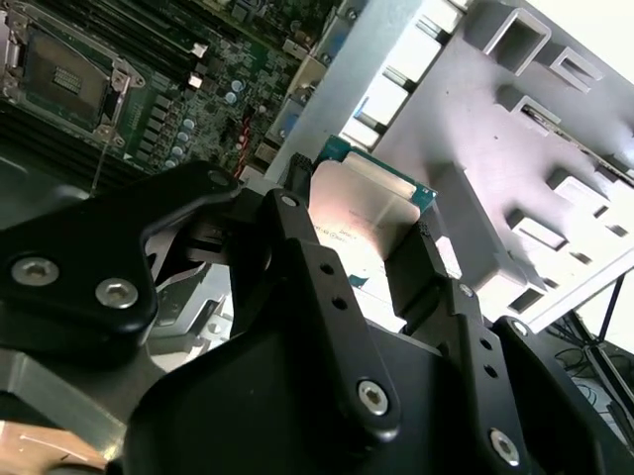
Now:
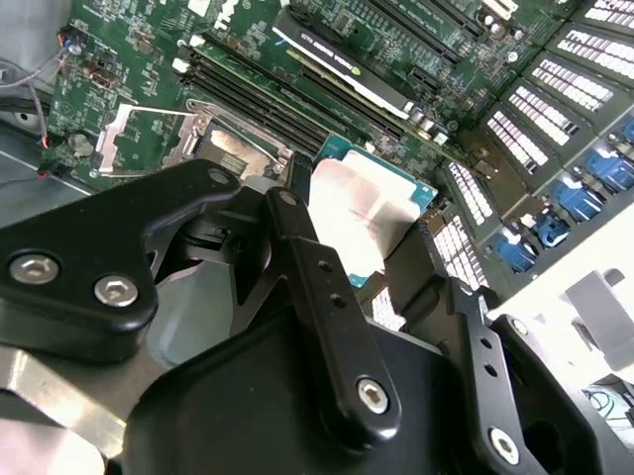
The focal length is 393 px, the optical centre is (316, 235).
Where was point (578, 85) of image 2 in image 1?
out of view
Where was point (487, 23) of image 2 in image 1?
out of view
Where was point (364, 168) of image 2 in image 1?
moved
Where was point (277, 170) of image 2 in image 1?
[116, 86]
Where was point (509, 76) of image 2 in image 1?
out of view
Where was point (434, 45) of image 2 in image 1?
out of view
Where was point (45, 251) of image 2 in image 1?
on the gripper
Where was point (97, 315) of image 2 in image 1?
on the gripper
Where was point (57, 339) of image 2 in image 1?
on the gripper
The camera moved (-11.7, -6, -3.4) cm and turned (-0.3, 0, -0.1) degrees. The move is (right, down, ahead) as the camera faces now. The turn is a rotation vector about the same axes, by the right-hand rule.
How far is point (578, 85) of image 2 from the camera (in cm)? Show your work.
In image 1: out of view, so can't triangulate
Estimated depth ~ 21.7 cm
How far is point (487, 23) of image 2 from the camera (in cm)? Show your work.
In image 1: out of view, so can't triangulate
Estimated depth ~ 24.5 cm
